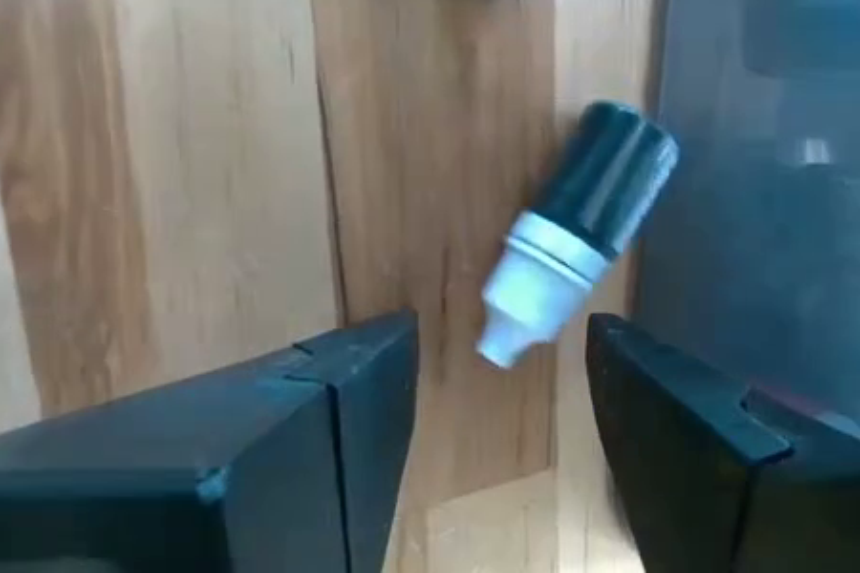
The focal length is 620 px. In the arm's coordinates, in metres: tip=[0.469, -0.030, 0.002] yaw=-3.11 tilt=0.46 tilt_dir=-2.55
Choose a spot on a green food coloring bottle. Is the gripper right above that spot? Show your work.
Green food coloring bottle: at (580, 226)
Spot straight below the gripper: (494, 326)
Error right in the image ≈ 0.004 m
Error up in the image ≈ 0.021 m
Image right, in the arm's axes = (cos(yaw), sin(yaw)) = (cos(-3.11), sin(-3.11)) = (-1.000, -0.032)
Image up, in the arm's axes = (-sin(yaw), cos(yaw)) = (0.032, -1.000)
Move = error right · image right + error up · image up = 0.004 · (-1.000, -0.032) + 0.021 · (0.032, -1.000) = (-0.003, -0.021) m
Goal = tip + move = (0.469, -0.030) + (-0.003, -0.021) = (0.466, -0.051) m
Distance to move = √((-0.003)² + (-0.021)²) = 0.021 m
Lined up (within 0.02 m)? 0.021 ≥ 0.02, so no
